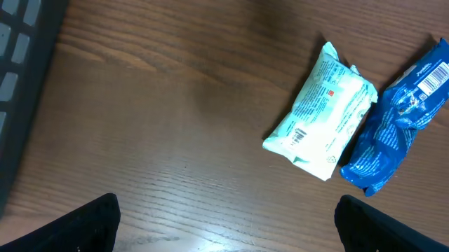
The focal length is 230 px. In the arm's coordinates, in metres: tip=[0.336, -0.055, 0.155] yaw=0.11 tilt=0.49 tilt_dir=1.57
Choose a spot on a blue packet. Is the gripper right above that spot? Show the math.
Blue packet: at (410, 102)
Where the gripper would land: (216, 160)
Offset right in the image ≈ 0.209 m
Offset up in the image ≈ 0.067 m
Image right, in the arm's axes = (cos(yaw), sin(yaw)) = (cos(0.11), sin(0.11)) = (0.994, 0.110)
Image up, in the arm's axes = (-sin(yaw), cos(yaw)) = (-0.110, 0.994)
Move = offset right × image right + offset up × image up = 0.209 × (0.994, 0.110) + 0.067 × (-0.110, 0.994) = (0.200, 0.090) m
New position = tip + move = (0.336, -0.055) + (0.200, 0.090) = (0.536, 0.035) m
Distance to move = √(0.200² + 0.090²) = 0.219 m
Lined up (within 0.02 m)? 0.219 ≥ 0.02, so no
